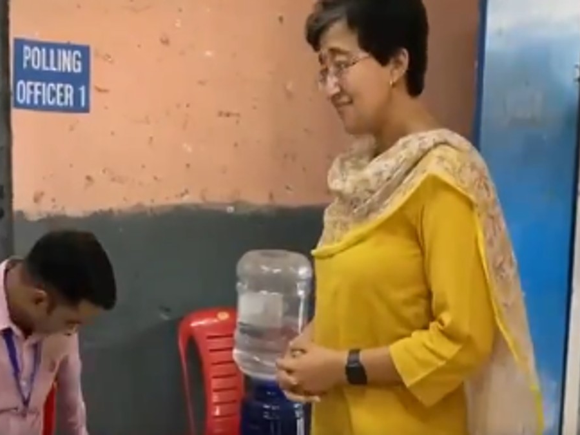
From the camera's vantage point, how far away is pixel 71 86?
8.06ft

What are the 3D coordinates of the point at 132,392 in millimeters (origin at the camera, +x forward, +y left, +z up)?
(2696, 441, -491)

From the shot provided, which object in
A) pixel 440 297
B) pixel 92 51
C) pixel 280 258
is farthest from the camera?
pixel 280 258

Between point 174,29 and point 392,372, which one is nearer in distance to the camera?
point 392,372

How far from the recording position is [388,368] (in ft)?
4.50

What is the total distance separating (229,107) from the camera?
2764 mm

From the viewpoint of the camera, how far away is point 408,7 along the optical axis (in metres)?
1.41

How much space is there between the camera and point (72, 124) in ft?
8.12

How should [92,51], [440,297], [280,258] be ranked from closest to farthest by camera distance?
[440,297], [92,51], [280,258]

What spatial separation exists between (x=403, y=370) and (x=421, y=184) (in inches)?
10.3

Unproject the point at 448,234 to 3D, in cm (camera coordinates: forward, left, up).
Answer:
(133, -22, -2)

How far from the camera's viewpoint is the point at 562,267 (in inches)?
117

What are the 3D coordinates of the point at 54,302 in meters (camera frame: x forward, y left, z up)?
(1.63, 0.40, -0.14)

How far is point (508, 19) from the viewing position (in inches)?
108

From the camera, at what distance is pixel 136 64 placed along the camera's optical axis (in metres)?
2.57

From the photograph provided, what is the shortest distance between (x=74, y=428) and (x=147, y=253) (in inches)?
30.4

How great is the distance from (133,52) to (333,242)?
1.27 meters

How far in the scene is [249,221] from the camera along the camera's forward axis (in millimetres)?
2855

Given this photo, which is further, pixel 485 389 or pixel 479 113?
pixel 479 113

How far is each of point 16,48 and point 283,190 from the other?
92 cm

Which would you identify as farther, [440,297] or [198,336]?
[198,336]

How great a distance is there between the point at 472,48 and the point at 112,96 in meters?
1.24

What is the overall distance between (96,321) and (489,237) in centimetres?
148
